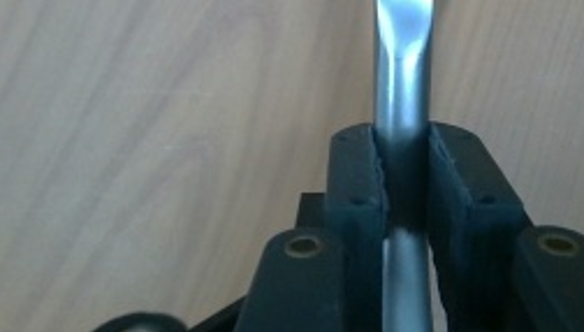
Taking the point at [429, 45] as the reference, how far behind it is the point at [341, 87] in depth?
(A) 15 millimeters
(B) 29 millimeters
(B)

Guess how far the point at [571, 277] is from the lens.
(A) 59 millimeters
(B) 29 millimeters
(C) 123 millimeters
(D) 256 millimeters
(A)

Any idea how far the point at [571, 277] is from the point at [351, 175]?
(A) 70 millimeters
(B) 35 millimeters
(B)

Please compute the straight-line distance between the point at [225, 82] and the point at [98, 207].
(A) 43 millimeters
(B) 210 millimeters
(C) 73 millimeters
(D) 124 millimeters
(A)

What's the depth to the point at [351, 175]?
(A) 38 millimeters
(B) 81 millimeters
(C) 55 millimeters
(B)

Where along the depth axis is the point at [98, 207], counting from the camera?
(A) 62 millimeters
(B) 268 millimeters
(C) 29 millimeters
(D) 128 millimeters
(D)

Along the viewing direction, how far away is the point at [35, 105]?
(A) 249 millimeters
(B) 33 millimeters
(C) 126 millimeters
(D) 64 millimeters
(C)

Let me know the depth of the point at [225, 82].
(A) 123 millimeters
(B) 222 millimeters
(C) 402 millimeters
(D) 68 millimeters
(A)

